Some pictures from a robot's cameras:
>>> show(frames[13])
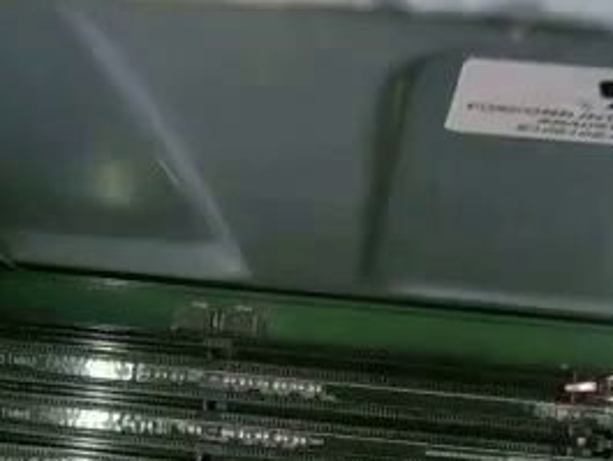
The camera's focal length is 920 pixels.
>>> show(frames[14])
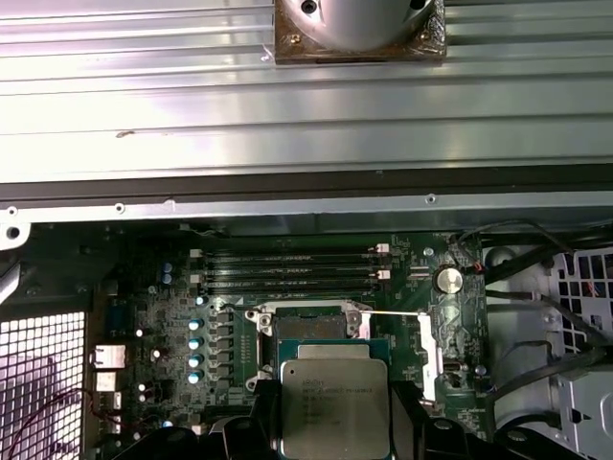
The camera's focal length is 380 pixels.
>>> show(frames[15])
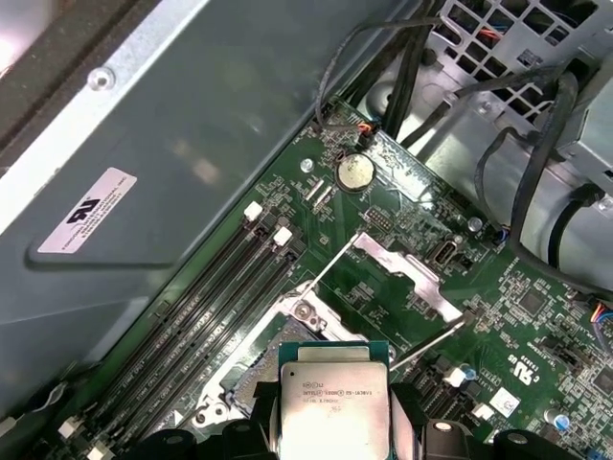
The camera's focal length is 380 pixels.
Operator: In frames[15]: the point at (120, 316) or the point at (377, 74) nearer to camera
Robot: the point at (120, 316)
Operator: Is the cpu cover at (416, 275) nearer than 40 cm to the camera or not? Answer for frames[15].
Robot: yes
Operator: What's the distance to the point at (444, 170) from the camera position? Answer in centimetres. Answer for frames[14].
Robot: around 16.5 cm
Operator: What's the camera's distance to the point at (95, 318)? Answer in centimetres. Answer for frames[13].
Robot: around 18.3 cm
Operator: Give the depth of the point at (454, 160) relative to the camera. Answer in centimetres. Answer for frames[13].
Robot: around 9.2 cm
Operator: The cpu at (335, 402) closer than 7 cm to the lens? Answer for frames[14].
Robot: no
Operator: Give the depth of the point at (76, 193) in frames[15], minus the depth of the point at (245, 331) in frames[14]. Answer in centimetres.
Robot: -21.1 cm
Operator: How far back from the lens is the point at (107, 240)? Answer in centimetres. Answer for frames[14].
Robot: around 25.7 cm
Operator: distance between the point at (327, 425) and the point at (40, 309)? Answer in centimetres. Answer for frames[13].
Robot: around 6.2 cm
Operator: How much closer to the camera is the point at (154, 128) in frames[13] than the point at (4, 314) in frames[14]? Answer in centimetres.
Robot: 10.9 cm
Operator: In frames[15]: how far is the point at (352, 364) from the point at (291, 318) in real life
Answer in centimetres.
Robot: around 7.2 cm
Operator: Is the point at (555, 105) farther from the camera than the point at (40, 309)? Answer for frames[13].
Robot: no
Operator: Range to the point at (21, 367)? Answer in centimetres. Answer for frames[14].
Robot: around 21.7 cm
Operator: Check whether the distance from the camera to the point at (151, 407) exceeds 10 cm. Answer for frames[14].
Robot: yes
